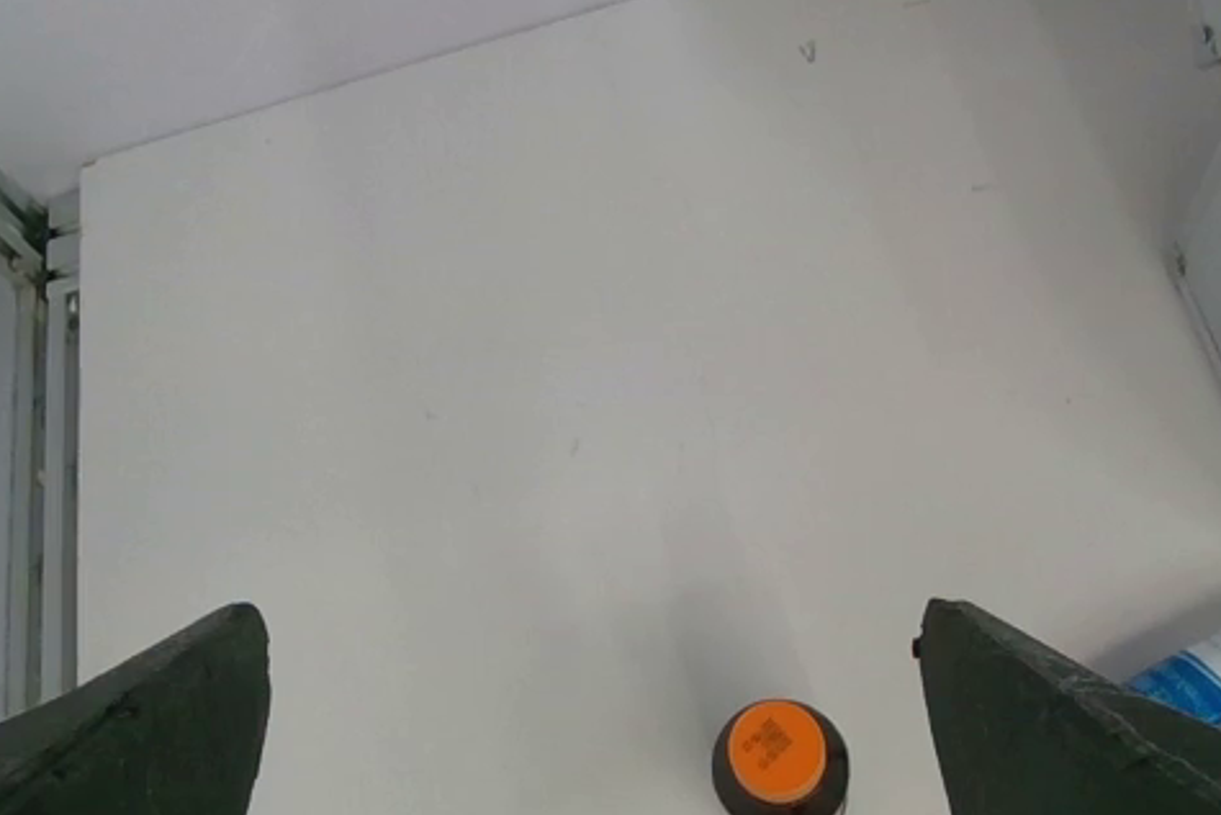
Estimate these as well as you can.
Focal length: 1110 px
Input: How wide does the hand have to open to take the orange cap?
Output: Around 29 millimeters
Input: From this vantage point, how far off is the orange cap?
Output: Around 328 millimeters
